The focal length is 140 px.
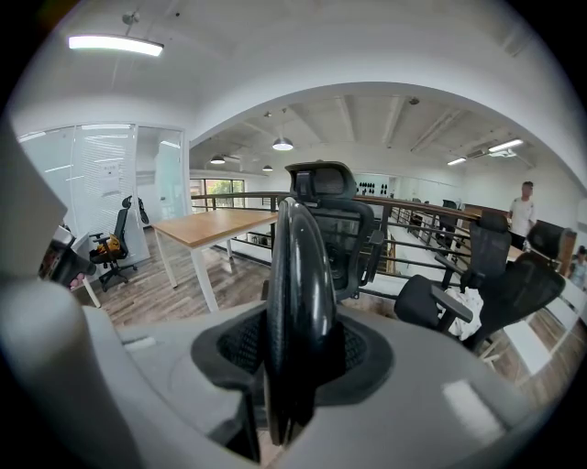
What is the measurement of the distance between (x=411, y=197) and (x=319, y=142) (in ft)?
15.704

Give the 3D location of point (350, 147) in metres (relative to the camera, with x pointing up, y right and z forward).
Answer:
(3.769, 2.396, 5.252)

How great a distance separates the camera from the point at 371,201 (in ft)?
3.835

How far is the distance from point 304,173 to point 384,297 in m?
1.479

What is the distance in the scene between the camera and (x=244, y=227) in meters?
0.983

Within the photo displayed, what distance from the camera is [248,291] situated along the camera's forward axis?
135.5 cm

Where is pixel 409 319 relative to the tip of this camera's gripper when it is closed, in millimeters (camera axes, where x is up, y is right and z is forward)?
(-387, 589, 414)

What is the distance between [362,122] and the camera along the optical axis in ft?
12.492

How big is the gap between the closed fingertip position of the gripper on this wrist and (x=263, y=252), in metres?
1.975

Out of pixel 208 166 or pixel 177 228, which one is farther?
pixel 208 166

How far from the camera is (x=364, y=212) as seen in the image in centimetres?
49.8

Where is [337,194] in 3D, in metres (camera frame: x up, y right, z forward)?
(0.162, 0.173, 0.544)

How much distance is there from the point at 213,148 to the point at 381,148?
6874mm

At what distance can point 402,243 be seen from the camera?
1205mm

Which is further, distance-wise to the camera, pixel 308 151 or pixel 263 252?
pixel 308 151

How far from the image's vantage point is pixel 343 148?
5.371 meters

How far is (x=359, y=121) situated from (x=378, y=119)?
2.231 feet

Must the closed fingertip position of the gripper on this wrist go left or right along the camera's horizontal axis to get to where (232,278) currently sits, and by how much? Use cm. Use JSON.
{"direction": "left", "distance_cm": 77.2}

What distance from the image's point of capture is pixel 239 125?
388.6 centimetres

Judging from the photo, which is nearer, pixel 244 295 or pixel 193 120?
pixel 244 295

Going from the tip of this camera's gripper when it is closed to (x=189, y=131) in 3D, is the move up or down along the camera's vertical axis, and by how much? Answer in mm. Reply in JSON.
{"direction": "up", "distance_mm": 2125}

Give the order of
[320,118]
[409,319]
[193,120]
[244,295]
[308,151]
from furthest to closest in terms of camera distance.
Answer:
[308,151]
[320,118]
[193,120]
[244,295]
[409,319]

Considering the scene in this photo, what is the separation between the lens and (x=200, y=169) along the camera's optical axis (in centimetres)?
431.9

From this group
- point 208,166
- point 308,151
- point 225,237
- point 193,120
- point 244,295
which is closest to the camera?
point 225,237

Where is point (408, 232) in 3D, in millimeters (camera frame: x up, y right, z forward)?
(46, 3374, 3475)

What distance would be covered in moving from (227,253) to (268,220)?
138.7 centimetres

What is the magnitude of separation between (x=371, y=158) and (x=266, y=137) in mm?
4560
